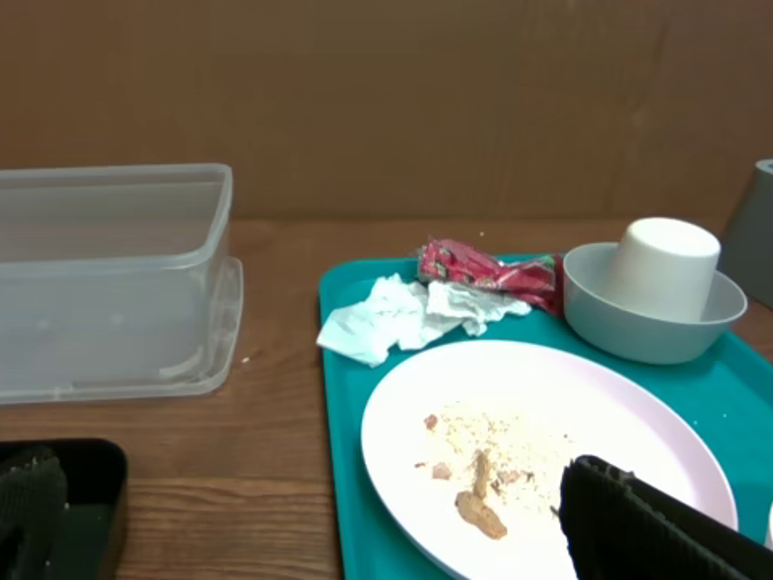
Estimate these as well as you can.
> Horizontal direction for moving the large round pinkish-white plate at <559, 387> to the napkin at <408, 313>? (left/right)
left
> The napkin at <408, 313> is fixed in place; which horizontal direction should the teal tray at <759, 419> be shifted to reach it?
left
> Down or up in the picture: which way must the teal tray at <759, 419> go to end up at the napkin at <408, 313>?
up
